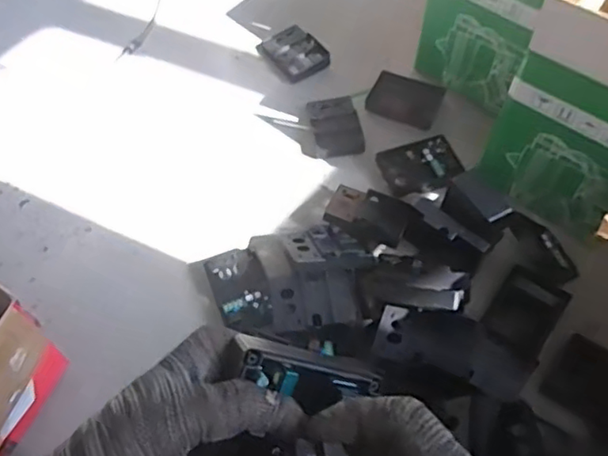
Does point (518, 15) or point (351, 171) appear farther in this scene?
point (351, 171)

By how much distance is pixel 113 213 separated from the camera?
4.125 feet

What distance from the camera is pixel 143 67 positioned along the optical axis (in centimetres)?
118.6

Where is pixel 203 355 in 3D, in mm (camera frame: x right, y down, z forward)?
(-53, 67, 311)

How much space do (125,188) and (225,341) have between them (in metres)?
1.001

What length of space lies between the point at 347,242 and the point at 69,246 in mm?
459

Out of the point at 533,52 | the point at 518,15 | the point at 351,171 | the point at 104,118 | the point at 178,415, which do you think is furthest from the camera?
the point at 104,118

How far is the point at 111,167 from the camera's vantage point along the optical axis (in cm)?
123.8

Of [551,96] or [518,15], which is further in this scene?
[518,15]

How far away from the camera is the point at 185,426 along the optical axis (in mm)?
268

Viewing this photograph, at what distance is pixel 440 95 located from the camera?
1117mm

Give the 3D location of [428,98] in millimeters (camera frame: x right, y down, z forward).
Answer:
(220, -234, 1111)

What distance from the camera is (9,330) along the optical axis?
69.9 cm

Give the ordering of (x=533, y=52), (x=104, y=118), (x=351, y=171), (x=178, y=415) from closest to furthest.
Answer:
(x=178, y=415) → (x=533, y=52) → (x=351, y=171) → (x=104, y=118)

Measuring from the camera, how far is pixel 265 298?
89.1 cm

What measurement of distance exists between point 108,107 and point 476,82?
71.1 centimetres

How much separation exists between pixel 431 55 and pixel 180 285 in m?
0.589

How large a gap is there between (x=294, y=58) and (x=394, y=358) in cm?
61.3

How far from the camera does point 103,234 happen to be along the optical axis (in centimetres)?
98.3

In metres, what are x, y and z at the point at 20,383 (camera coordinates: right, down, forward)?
(-0.364, 0.200, 0.744)

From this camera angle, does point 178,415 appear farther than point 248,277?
No

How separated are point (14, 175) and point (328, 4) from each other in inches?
29.66

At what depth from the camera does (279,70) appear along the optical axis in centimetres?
115.6
